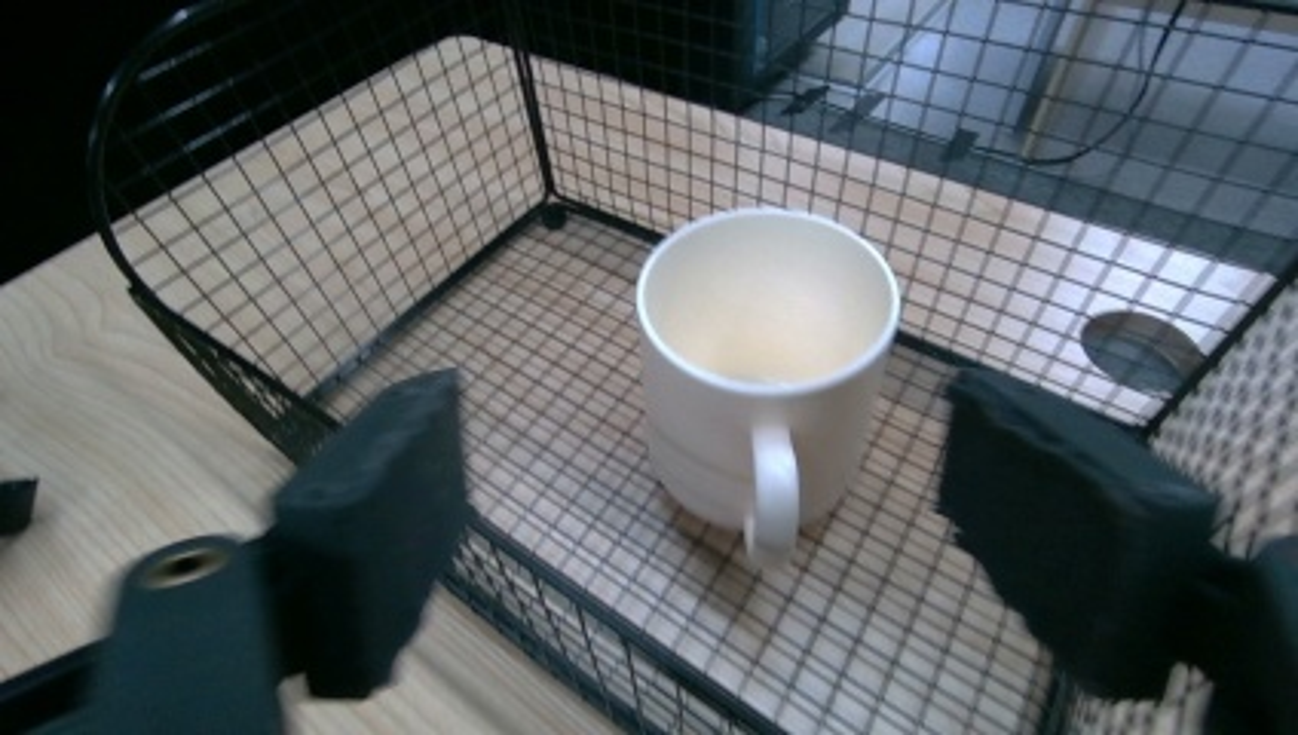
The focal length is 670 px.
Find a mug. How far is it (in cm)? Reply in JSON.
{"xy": [769, 301], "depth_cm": 27.3}
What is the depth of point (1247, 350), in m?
0.21
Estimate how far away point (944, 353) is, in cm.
30.0
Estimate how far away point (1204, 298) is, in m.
0.31
